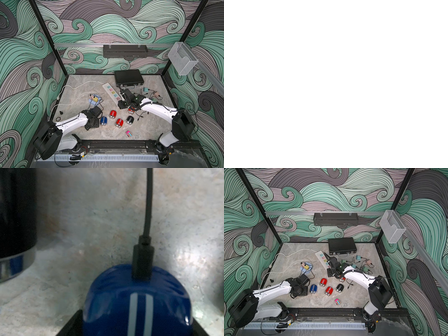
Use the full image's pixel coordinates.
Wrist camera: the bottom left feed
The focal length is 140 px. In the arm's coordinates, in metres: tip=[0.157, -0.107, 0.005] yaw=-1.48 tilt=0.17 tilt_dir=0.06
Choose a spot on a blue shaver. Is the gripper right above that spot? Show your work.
Blue shaver: pixel (137, 301)
Where the gripper would land: (131, 313)
Error right in the image: about 0.003 m
Error up in the image: about 0.033 m
Image right, in the arm's axes = (cos(yaw), sin(yaw)) = (cos(-1.48), sin(-1.48)) = (0.091, -0.996)
Image up, in the arm's axes = (-sin(yaw), cos(yaw)) = (0.996, 0.091)
Move = error right * image right + error up * image up = 0.003 * (0.091, -0.996) + 0.033 * (0.996, 0.091) = (0.033, 0.000) m
Goal = tip + move = (0.157, -0.107) + (0.033, 0.000) = (0.190, -0.107) m
Length of the move = sqrt(0.033^2 + 0.000^2) = 0.033 m
Lined up (within 0.02 m)? 0.033 >= 0.02, so no
